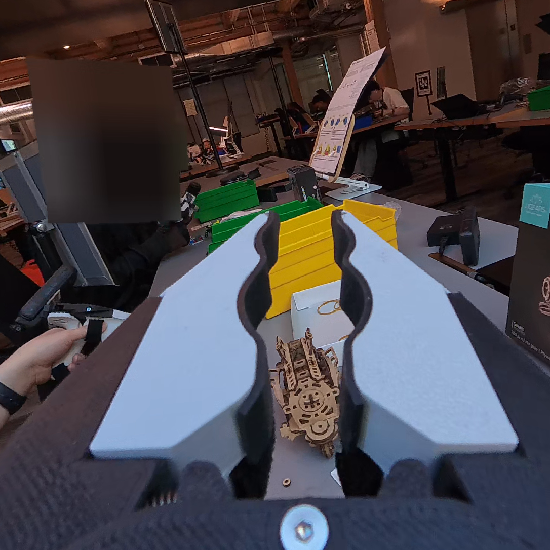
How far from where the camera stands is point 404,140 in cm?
446.9

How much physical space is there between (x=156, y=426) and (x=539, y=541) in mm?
57

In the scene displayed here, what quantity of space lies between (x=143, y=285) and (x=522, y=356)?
1202mm

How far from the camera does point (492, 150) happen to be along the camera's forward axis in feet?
14.953

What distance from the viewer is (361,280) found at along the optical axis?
0.099m

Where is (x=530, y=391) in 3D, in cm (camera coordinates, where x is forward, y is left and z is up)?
(7.0, -4.5, -2.0)

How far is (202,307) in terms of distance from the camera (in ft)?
0.307

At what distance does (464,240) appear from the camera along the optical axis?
62.5 cm

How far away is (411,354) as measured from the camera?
0.078 meters

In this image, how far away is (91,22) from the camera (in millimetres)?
4541

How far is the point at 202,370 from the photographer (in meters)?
0.079

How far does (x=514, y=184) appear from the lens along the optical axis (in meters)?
3.283

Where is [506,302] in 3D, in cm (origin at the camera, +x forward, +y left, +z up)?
(52.0, -31.1, -3.4)

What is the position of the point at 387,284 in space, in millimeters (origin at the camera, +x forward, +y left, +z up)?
(96, -27, -2)
